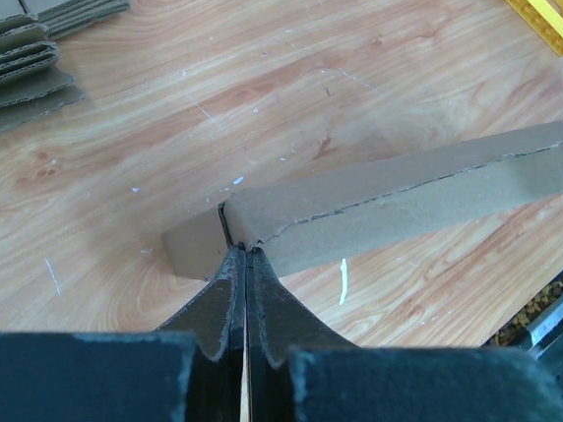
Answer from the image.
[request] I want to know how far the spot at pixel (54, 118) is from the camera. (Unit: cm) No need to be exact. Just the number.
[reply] 25
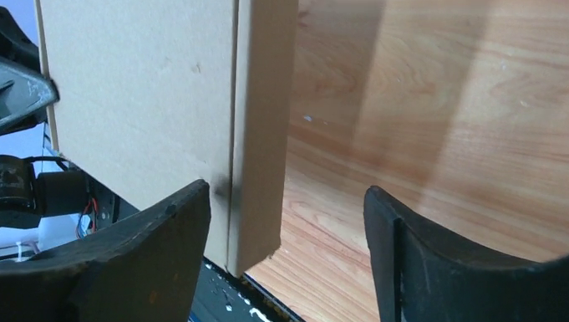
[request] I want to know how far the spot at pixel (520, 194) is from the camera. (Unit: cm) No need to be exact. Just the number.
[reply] 16
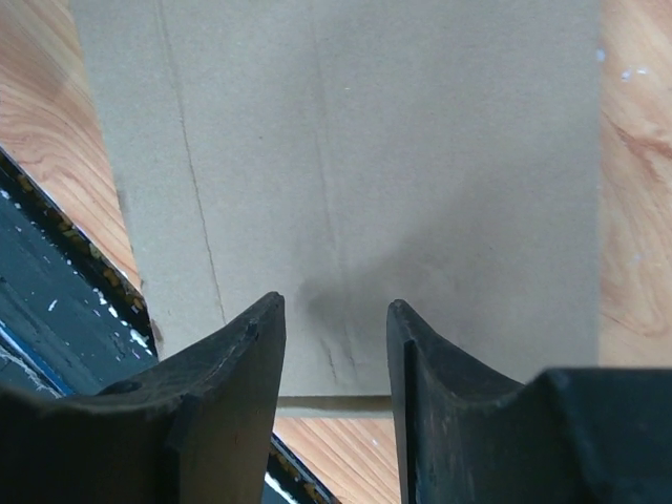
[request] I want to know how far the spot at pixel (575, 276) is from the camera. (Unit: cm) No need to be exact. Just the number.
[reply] 14
